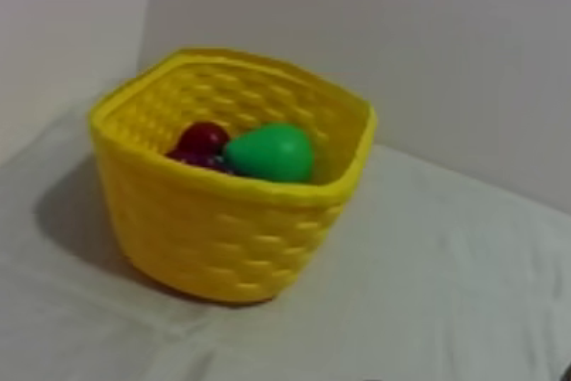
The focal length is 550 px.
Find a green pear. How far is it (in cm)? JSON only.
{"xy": [268, 155], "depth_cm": 44.8}
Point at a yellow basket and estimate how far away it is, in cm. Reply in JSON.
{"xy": [218, 231], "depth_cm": 33.5}
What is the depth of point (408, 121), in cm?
64.2
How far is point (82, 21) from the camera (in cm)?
49.7
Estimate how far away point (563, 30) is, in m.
0.546
